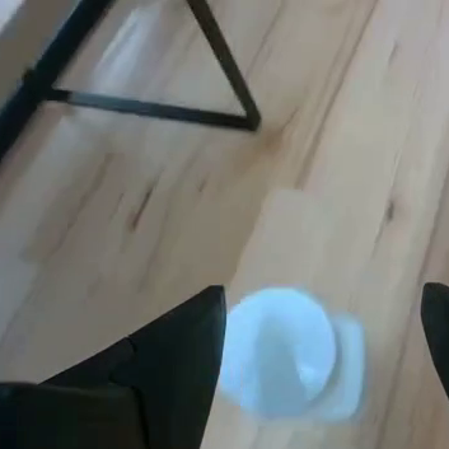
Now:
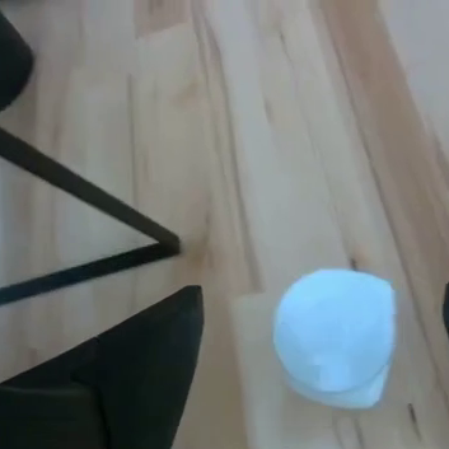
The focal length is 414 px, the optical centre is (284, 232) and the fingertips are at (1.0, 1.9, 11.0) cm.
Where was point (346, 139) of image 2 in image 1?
out of view
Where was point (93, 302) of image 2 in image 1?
[169, 142]
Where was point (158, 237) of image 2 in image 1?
[248, 112]
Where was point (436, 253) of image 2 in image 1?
out of view
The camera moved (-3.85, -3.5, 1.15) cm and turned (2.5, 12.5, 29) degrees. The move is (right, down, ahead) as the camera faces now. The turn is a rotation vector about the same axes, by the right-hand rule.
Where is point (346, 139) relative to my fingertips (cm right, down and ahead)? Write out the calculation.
Match in image 1: out of view, so can't triangulate
Depth by eye ≈ 24.6 cm
Right of the camera = (x - centre x) * depth / focal length = (346 - 284) * 24.6 / 414 = 3.7 cm
Down from the camera = (y - centre y) * depth / focal length = (139 - 232) * 24.6 / 414 = -5.5 cm
Offset = (right, down, depth) - fingertips = (3.7, -5.5, 24.6) - (1.0, 1.9, 11.0) = (2.7, -7.4, 13.6) cm
Between the fingers? no
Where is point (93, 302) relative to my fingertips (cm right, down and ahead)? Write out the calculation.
Match in image 1: (169, 142)
Lens distortion: small
Without the rotation = (169, 142) rotated by (-2.5, -12.5, -29) degrees = (40, 249)
Parallax in x = 40 - 93 = -53 px
Pixels from centre = 40 - 284 = -244 px
Depth = (focal length * move right - pixels from centre * move ahead) / parallax = (414 * (-3.85) - (-244) * 1.15) / (-53) = (-1593.9 - (-280.6)) / (-53) = -1313.3 / (-53) = 24.8 cm
Right of the camera = (x - centre x) * depth / focal length = (93 - 284) * 24.8 / 414 = -11.4 cm
Down from the camera = (y - centre y) * depth / focal length = (302 - 232) * 24.8 / 414 = 4.2 cm
Offset = (right, down, depth) - fingertips = (-11.4, 4.2, 24.8) - (1.0, 1.9, 11.0) = (-12.4, 2.3, 13.8) cm
Between the fingers? no
